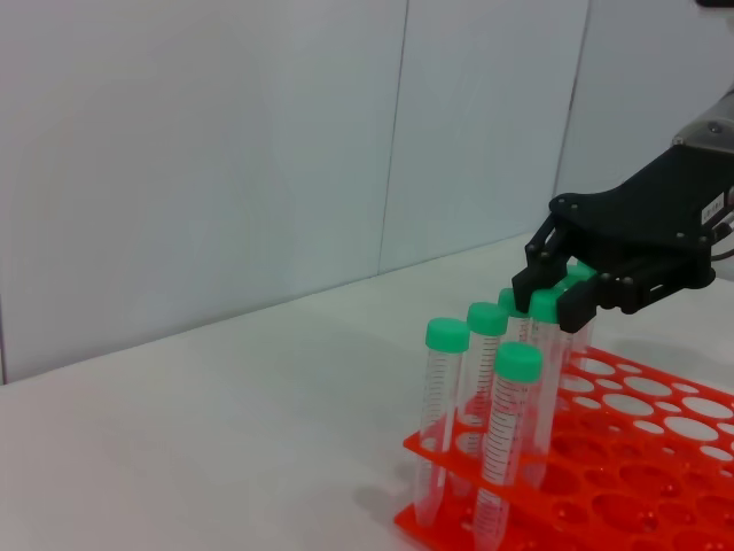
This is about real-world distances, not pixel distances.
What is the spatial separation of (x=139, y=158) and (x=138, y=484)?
23.4cm

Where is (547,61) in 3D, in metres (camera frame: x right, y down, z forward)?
(0.242, -0.278, 0.903)

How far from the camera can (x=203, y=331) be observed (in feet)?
1.925

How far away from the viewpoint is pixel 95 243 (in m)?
0.504

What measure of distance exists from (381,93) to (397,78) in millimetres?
27

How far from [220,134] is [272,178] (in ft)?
0.229

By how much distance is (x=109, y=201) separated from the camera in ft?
1.643

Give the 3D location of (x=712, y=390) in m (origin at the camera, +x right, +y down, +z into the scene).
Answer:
(0.227, 0.072, 0.453)

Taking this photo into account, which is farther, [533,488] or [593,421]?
[593,421]

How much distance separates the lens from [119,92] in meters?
0.481

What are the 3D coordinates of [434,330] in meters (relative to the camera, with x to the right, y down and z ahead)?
(0.036, 0.025, 0.336)

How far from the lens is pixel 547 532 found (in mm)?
345

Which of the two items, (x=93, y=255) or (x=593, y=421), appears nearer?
(x=593, y=421)

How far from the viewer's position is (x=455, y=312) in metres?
0.690

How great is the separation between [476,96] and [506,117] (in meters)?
0.078

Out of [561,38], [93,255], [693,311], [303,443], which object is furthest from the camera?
[561,38]

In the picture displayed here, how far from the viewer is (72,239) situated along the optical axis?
489 mm

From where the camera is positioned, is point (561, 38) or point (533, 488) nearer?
point (533, 488)

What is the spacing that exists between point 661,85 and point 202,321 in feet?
2.207

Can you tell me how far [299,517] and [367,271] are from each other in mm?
400

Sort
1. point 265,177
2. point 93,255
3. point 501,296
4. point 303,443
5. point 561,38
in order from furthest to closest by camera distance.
point 561,38 > point 265,177 > point 93,255 > point 303,443 > point 501,296

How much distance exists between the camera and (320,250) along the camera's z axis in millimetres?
685

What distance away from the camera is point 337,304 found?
0.675 m
